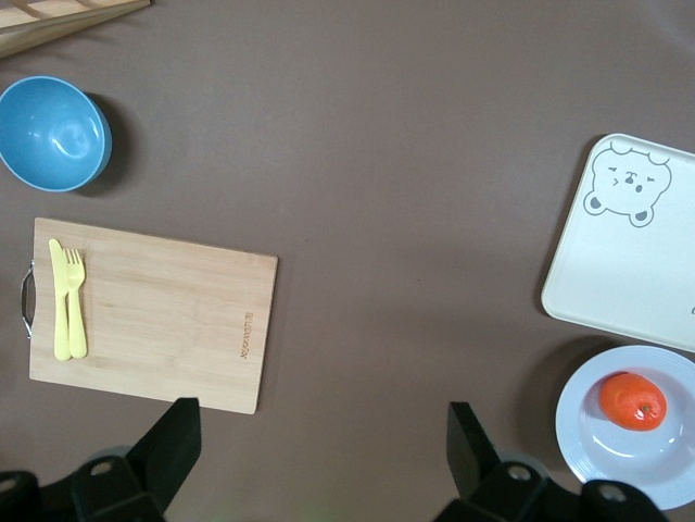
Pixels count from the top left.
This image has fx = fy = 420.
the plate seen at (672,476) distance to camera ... 0.644 metres
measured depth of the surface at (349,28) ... 0.543 metres
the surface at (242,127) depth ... 0.562 metres
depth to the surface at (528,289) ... 0.610 metres
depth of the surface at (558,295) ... 0.607 metres
